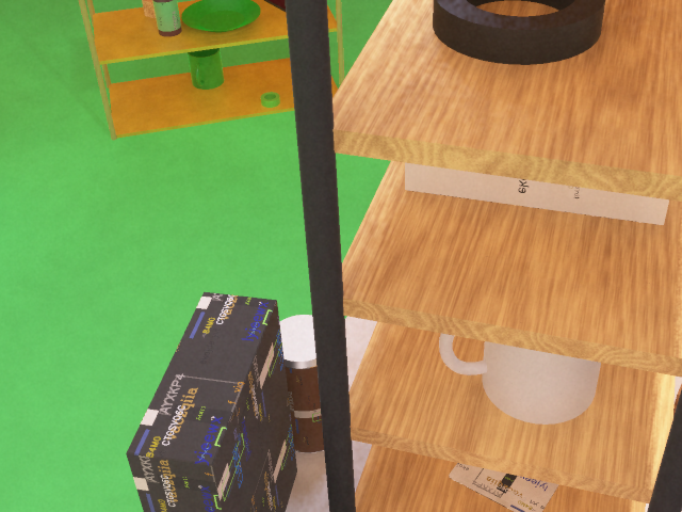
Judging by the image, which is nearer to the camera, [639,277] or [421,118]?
[421,118]

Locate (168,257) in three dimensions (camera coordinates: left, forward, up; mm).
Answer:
(384, 2089, -4)

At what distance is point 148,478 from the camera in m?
0.62

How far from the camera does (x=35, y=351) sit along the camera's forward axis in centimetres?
187.9

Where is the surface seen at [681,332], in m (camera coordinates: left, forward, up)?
(-0.214, 0.580, -0.048)

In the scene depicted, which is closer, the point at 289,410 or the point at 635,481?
the point at 635,481

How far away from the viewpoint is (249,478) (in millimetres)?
691

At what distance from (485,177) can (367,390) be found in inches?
7.51

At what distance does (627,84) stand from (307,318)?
14.77 inches

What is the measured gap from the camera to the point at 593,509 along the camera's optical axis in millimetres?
788

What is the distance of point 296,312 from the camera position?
193.4 centimetres

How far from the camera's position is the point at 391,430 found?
697 mm

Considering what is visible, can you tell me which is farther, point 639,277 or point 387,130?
point 639,277

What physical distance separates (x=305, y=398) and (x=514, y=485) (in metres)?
0.20

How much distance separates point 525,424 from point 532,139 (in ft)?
0.86

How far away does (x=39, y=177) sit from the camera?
2355 mm

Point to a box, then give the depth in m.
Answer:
[220, 416], 0.628 m

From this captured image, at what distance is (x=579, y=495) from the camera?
79.9 cm
